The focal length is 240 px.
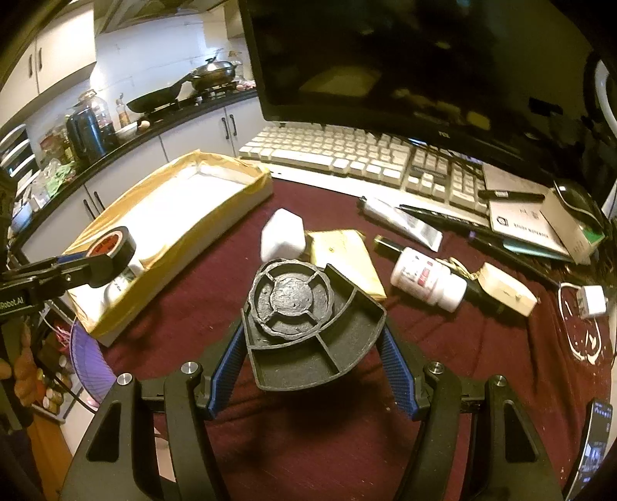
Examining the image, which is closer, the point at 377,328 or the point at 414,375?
the point at 414,375

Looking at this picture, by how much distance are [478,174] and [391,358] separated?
1.076 ft

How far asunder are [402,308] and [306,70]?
1.333ft

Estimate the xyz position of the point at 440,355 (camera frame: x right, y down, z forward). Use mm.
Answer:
(101, 73, 153)

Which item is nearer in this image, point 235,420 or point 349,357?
point 349,357

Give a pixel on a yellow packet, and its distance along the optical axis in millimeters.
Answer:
(343, 254), 197 millimeters

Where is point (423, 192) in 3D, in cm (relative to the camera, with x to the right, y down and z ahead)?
(14.9, -9.0, 27.7)

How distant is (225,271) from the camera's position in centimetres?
22.7

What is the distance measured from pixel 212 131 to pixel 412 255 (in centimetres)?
116.2

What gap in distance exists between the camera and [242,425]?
0.129 meters

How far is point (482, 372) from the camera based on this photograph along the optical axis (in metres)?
0.135

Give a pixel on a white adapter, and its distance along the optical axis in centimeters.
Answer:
[282,234], 19.8 centimeters

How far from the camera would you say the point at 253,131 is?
3.909 ft

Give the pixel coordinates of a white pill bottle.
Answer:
(428,279)

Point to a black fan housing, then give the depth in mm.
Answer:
(312,324), 103 mm

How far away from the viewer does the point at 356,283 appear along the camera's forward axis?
185mm

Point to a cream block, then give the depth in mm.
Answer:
(504, 289), 151 mm

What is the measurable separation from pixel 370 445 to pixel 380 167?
1.044 ft

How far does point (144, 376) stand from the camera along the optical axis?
0.486ft

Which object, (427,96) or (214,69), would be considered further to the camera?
(214,69)

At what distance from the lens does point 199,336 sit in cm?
17.8

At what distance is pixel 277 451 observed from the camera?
11.6cm
